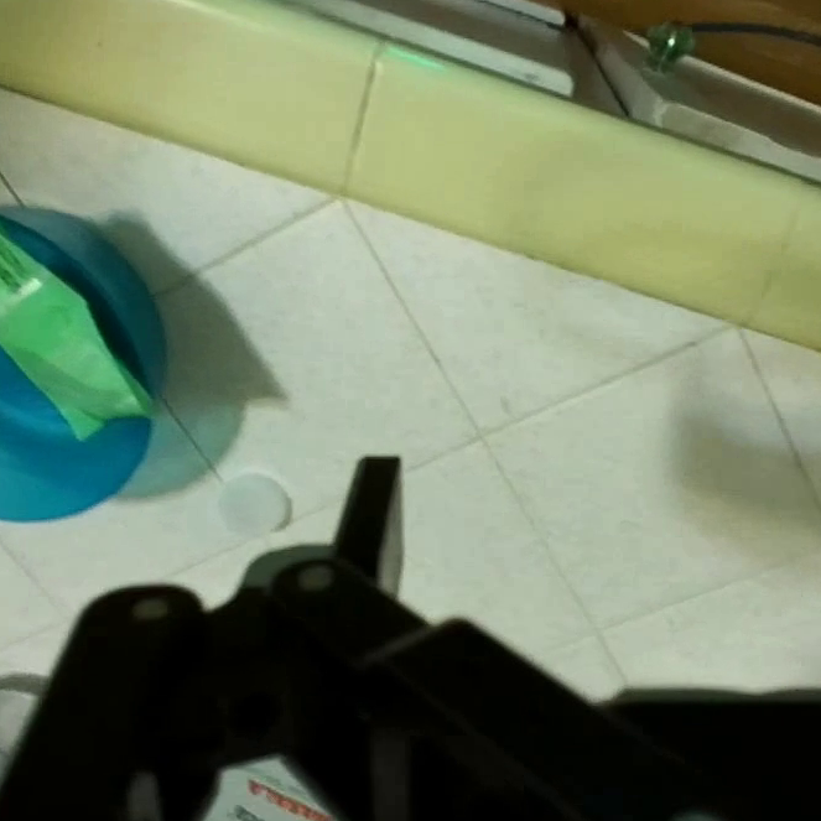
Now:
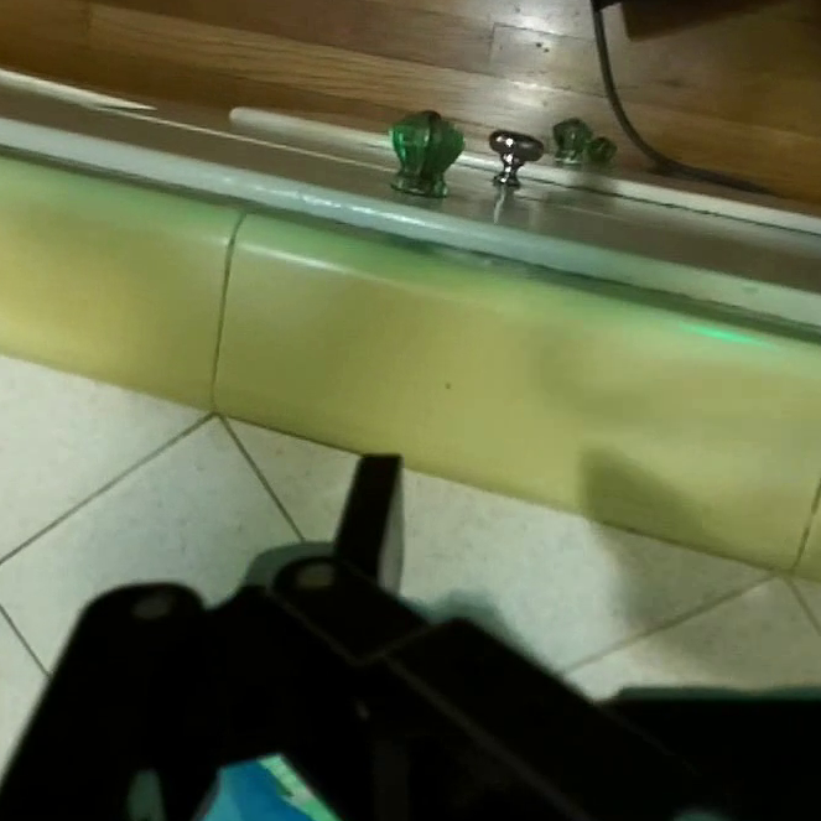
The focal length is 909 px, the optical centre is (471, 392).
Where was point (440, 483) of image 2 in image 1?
[100, 125]
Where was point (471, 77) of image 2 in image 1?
out of view
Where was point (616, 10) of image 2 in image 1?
out of view
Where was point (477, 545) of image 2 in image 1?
[131, 174]
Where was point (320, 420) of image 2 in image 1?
[1, 67]
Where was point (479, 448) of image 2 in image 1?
[126, 96]
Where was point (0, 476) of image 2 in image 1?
out of view
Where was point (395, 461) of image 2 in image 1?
on the gripper
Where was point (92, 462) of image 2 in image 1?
out of view
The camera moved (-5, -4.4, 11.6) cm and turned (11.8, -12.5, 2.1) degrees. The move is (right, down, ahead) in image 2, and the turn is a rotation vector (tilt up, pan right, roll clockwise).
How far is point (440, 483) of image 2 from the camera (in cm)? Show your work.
Same point in image 1: (100, 125)
Lens distortion: small
Without the rotation = (100, 125) rotated by (-11.8, 12.5, -2.1) degrees = (320, 339)
Disparity in y = 339 − 483 = -144 px
Pixels from centre = 339 − 392 = -53 px
Depth = (focal length × move down − pixels from centre × move ahead) ÷ disparity = (909 × (-4.4) − (-53) × 11.6) ÷ (-144) = (-3999.6 − (-614.8)) ÷ (-144) = -3384.8 ÷ (-144) = 23.5 cm
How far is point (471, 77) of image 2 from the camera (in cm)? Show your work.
Same point in image 1: out of view, so can't triangulate
Depth by eye ≈ 107.5 cm
